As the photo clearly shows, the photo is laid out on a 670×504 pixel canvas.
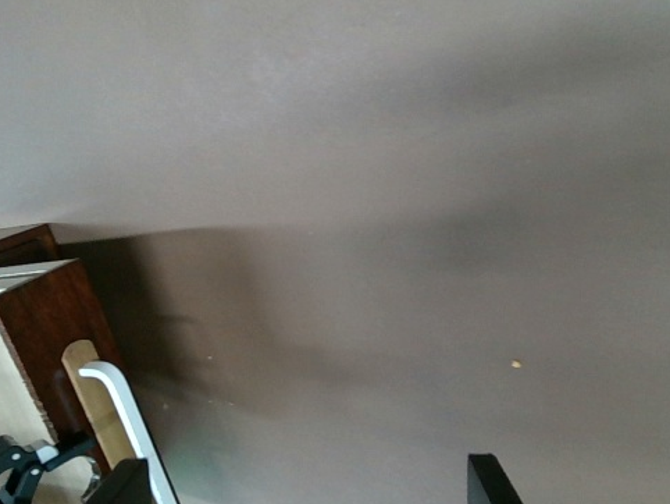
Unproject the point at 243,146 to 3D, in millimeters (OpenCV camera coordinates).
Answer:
(-69, -79, 411)

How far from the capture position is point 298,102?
0.370 metres

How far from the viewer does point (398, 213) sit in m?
0.359

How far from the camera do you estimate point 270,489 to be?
576mm

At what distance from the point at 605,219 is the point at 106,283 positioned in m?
0.506

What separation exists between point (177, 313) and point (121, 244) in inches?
3.58

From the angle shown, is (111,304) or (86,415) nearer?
(86,415)

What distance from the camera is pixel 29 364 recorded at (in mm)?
420

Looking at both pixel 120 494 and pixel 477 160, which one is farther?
pixel 477 160

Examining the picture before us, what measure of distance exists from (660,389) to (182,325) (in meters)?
0.420

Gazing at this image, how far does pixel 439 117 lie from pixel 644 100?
0.107m

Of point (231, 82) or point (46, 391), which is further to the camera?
point (46, 391)

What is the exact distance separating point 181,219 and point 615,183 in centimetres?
34.9

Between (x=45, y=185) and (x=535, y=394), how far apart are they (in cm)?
53.2

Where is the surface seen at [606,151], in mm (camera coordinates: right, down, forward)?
(141, -52, 276)

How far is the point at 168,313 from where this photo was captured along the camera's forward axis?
552 millimetres

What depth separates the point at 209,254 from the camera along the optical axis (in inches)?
18.94

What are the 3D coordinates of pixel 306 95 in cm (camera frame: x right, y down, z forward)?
(-1.9, -10.4, 36.4)

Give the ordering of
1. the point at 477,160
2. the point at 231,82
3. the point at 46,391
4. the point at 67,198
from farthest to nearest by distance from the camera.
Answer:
the point at 67,198, the point at 46,391, the point at 231,82, the point at 477,160

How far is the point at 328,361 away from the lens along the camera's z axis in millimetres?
449

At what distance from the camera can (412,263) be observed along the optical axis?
0.368 m

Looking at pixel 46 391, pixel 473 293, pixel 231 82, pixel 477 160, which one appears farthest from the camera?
pixel 46 391

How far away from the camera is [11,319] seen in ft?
1.351
